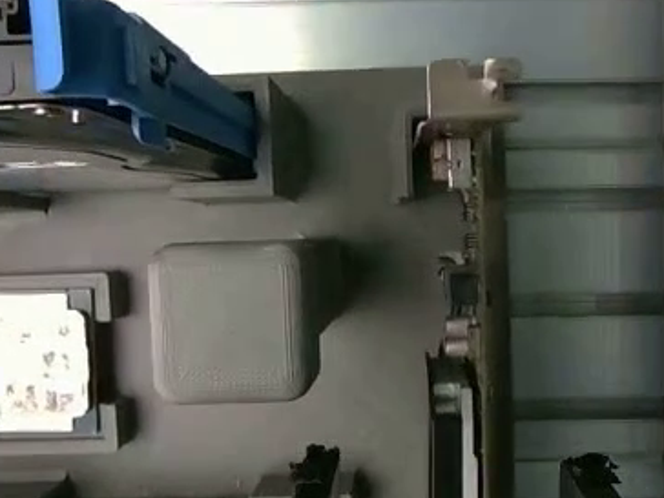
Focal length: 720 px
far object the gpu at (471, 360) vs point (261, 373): The gpu at (471, 360).
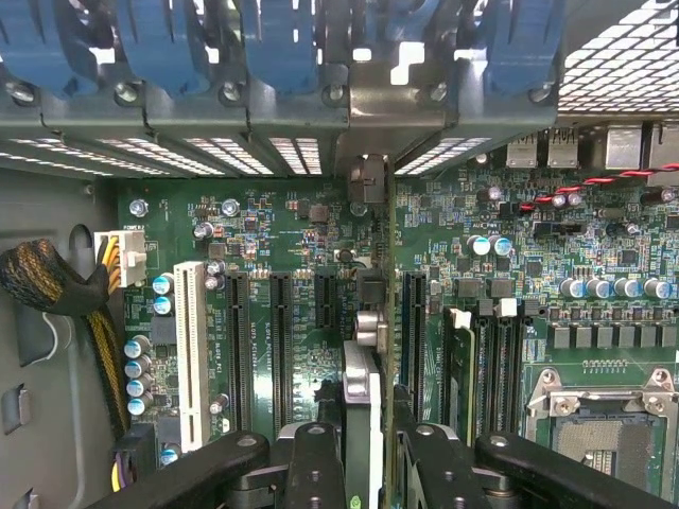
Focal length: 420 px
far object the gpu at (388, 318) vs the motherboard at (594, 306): The motherboard.
